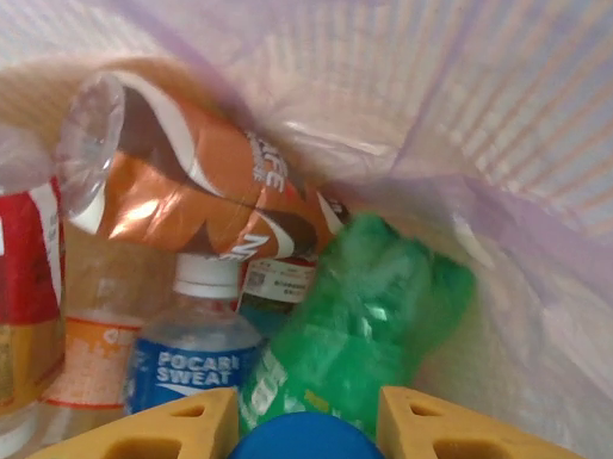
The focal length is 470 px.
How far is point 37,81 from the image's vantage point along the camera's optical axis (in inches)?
6.79

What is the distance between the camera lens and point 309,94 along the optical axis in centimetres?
16.8

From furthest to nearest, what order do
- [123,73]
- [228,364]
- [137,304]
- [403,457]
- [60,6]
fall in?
[137,304] > [228,364] > [123,73] > [60,6] > [403,457]

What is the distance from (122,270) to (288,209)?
0.326 ft

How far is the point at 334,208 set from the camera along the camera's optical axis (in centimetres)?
22.4

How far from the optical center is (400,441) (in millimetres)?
70

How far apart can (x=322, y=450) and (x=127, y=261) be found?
19.6cm

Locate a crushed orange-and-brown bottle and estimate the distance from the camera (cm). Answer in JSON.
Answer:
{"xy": [200, 190], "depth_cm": 17.1}

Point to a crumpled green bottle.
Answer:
(363, 302)

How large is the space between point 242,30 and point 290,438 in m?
0.12

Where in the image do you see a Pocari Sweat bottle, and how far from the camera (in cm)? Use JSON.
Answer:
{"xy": [192, 363], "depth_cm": 20.6}

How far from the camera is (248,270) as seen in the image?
0.743 ft

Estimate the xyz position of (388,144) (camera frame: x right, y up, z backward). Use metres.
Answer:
(0.031, 0.032, -0.178)

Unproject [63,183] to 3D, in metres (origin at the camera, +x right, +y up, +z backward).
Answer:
(-0.085, 0.016, -0.163)

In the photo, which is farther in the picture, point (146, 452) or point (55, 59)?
point (55, 59)

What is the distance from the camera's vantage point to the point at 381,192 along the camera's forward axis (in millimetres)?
211

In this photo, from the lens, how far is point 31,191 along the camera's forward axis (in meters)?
0.15

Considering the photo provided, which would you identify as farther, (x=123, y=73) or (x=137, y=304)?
(x=137, y=304)

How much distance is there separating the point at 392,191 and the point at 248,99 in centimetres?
7.3

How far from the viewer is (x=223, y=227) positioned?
18.5 centimetres
